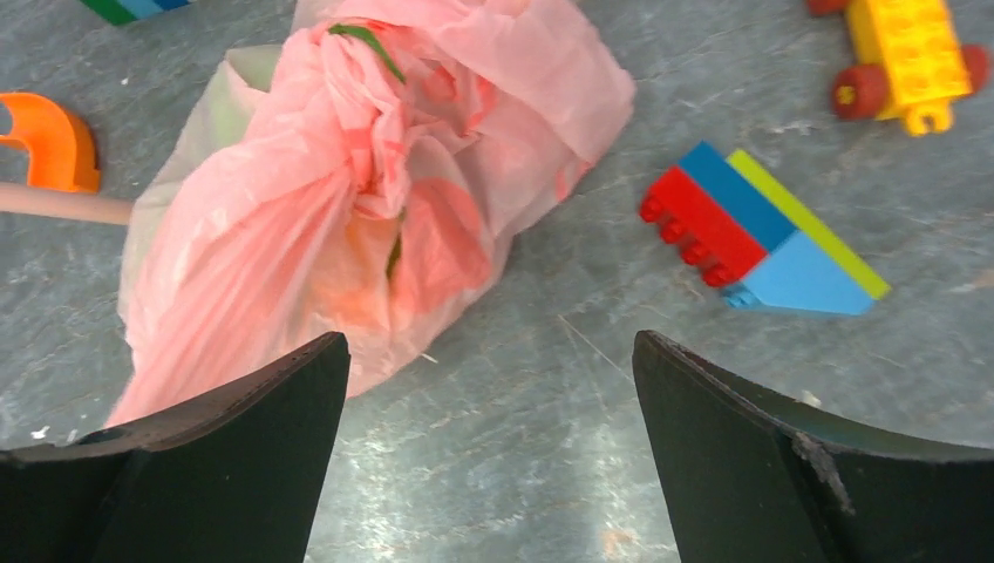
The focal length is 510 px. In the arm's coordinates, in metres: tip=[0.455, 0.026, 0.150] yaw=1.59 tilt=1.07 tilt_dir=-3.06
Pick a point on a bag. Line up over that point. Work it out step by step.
Bag: at (388, 141)
Going straight down, the gripper lands at: (520, 357)
Gap right in the image ~ -0.039 m
Gap up in the image ~ 0.074 m
Image right, in the arm's axes = (cos(yaw), sin(yaw)) = (cos(1.59), sin(1.59)) = (-0.019, 1.000)
Image up, in the arm's axes = (-sin(yaw), cos(yaw)) = (-1.000, -0.019)
Move = gap right * image right + gap up * image up = -0.039 * (-0.019, 1.000) + 0.074 * (-1.000, -0.019) = (-0.073, -0.040) m
Target = tip + move = (0.455, 0.026) + (-0.073, -0.040) = (0.382, -0.014) m
Distance to move = sqrt((-0.073)**2 + (-0.040)**2) = 0.083 m
Lined up before the move (within 0.02 m)? 0.083 >= 0.02, so no
